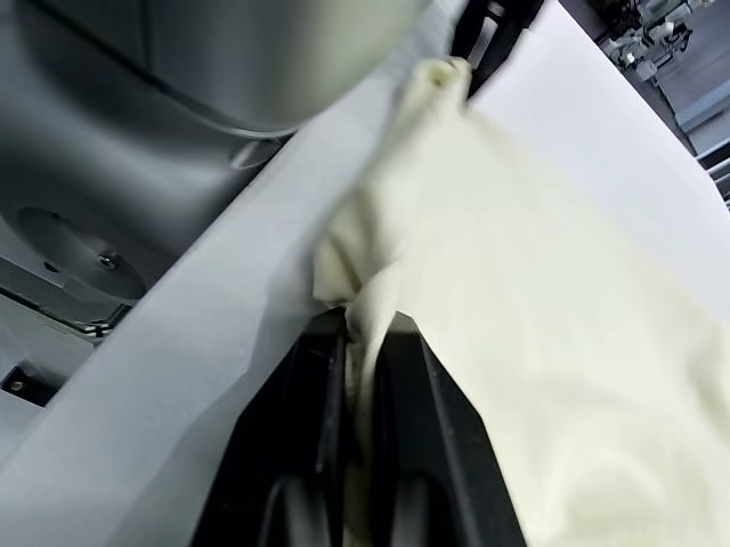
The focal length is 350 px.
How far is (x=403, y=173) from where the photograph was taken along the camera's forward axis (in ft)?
0.409

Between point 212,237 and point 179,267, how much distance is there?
0.013m

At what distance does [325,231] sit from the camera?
10.2cm

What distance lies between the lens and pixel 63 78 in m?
0.099

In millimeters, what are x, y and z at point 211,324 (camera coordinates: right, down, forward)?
(-39, 8, 88)

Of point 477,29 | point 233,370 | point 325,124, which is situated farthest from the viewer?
point 477,29

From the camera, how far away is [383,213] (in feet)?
0.350

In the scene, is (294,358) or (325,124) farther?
(325,124)

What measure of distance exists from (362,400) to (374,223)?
0.054 m

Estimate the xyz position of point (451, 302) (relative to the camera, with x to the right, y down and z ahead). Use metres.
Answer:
(0.028, 0.003, 0.112)

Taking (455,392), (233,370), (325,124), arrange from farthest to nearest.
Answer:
(325,124) > (233,370) > (455,392)

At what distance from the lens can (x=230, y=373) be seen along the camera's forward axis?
3.37 inches

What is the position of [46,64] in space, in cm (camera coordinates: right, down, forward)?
(-9.0, -6.5, 9.6)

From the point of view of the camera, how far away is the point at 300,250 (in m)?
0.107

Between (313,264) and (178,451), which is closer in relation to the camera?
(178,451)

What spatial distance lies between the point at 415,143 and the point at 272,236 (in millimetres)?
75

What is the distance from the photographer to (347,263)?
9.8 cm

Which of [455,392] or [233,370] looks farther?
[233,370]

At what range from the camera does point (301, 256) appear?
0.104 m

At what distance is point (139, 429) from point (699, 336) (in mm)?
310

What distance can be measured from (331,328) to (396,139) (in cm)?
9.7

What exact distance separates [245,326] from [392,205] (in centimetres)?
5.8

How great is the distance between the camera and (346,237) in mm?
101
